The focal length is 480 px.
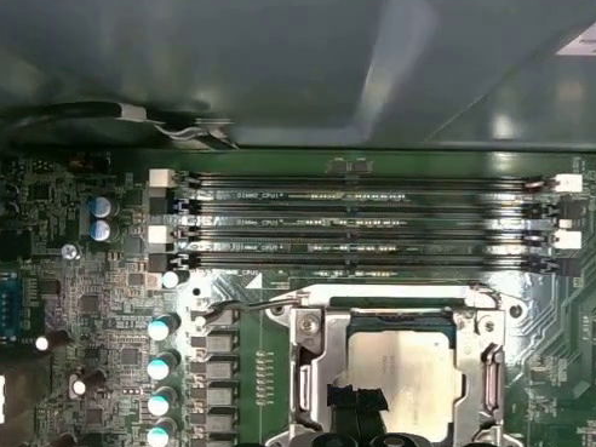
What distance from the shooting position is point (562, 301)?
0.609ft

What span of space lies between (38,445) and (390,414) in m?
0.141

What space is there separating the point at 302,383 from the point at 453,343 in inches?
2.37

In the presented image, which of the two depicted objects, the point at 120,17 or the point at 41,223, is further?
the point at 41,223

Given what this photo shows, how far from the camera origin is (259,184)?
7.51 inches

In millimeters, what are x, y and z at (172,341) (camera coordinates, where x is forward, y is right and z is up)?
(194, -50, -47)

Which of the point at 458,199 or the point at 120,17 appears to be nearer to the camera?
the point at 120,17

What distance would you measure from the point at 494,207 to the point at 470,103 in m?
0.073

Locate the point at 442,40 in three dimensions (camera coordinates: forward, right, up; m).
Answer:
(0.084, 0.026, 0.033)

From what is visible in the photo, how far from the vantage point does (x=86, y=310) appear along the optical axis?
0.642 feet

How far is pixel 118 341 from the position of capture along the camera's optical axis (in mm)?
196

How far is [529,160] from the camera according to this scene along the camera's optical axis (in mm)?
184

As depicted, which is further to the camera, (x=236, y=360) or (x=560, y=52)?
(x=236, y=360)

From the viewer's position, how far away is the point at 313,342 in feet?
0.619

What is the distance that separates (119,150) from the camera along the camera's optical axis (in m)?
0.196

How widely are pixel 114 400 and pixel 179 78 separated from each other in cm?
13.9

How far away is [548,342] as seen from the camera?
7.32 inches

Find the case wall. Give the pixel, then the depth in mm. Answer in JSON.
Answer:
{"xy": [304, 63], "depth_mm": 104}

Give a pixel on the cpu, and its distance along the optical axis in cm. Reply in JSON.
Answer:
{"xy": [418, 378], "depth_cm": 18.1}
